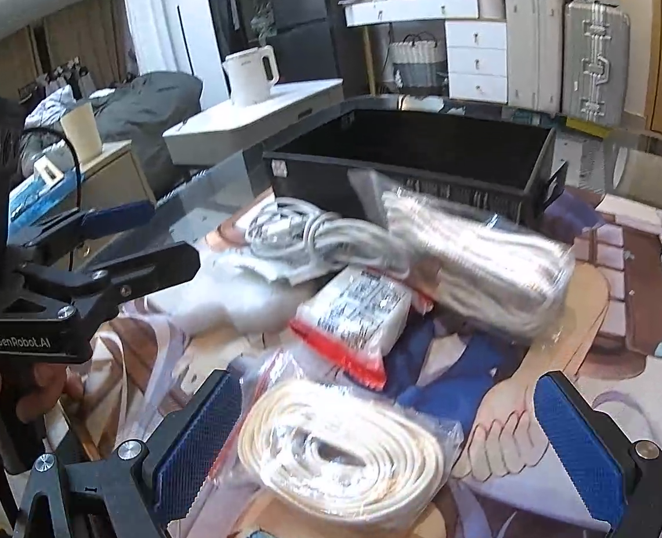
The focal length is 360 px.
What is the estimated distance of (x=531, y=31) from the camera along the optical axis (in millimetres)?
1273

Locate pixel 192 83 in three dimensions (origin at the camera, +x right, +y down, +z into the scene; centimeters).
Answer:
(-81.9, -102.5, 170.6)

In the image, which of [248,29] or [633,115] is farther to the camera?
[248,29]

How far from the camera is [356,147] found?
309mm

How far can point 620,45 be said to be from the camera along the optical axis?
3.268ft

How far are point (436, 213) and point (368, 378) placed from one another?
8.4cm

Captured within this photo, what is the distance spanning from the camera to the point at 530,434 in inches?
4.99

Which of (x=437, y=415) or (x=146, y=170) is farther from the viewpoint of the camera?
(x=146, y=170)

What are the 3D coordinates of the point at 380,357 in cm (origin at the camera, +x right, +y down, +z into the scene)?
(2.3, 4.2, 16.2)

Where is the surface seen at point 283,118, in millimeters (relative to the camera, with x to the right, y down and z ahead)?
(-177, -514, 1142)

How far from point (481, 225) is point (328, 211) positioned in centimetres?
10.9

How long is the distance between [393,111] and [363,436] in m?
0.26

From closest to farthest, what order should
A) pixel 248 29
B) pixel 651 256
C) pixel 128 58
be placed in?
pixel 651 256
pixel 248 29
pixel 128 58

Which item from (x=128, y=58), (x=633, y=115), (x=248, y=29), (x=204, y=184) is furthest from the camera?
(x=128, y=58)

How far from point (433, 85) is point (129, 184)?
1825mm

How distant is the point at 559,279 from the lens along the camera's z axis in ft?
0.40

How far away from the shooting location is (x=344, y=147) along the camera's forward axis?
299 mm

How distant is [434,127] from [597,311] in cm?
18.7

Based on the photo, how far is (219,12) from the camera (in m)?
2.33

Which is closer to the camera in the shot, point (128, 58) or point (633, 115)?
point (633, 115)

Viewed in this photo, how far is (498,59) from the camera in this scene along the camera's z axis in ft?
4.93

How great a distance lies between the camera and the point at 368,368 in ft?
0.53

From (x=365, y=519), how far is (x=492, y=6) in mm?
2074
